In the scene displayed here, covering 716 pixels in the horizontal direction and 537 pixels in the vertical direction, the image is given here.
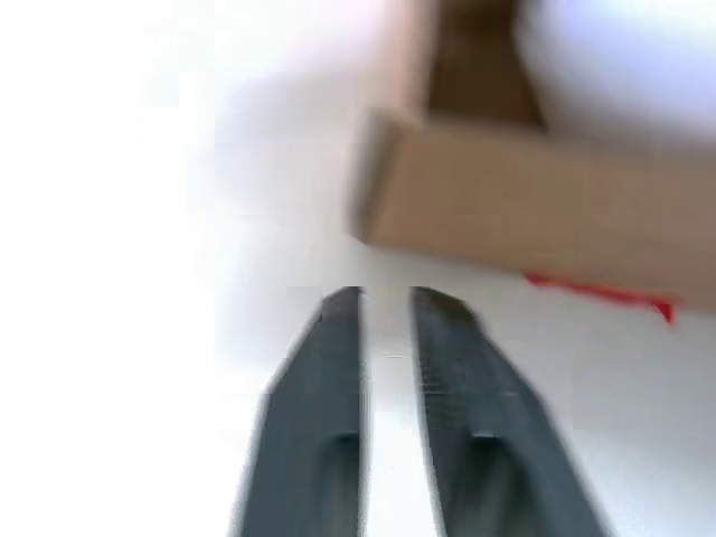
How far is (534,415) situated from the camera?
0.06 m

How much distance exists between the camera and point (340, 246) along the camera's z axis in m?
0.13

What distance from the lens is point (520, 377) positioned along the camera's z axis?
66 millimetres

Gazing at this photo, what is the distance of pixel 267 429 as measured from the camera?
0.197 feet

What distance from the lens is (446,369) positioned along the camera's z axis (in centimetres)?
6.7
